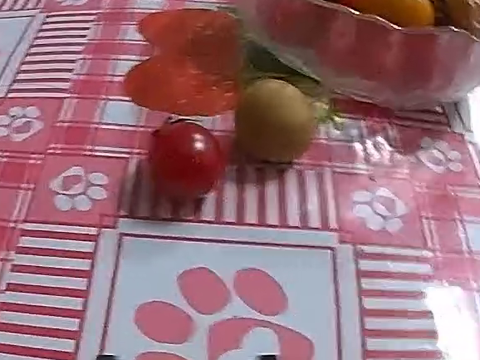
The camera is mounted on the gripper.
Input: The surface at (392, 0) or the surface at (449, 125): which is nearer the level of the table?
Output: Of the surface at (392, 0) and the surface at (449, 125), the surface at (449, 125) is lower.
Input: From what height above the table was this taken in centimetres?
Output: The camera is 12.7 cm above the table.
